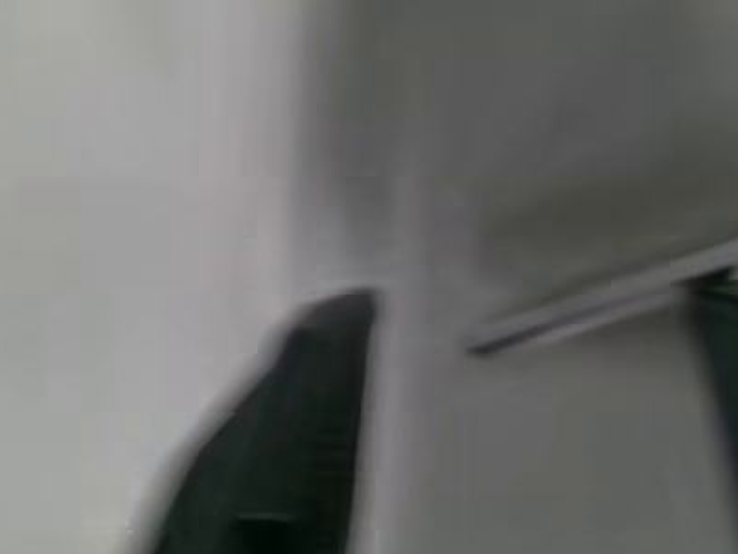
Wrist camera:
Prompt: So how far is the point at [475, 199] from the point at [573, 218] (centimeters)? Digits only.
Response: 1.4

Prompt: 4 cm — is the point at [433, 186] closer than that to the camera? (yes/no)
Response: No.

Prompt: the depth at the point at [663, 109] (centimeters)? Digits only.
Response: 9.3

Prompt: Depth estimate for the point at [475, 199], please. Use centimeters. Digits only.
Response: 10.6

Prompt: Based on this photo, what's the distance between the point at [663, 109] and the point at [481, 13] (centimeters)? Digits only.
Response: 2.8

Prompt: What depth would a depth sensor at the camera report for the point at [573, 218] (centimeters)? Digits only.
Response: 10.0

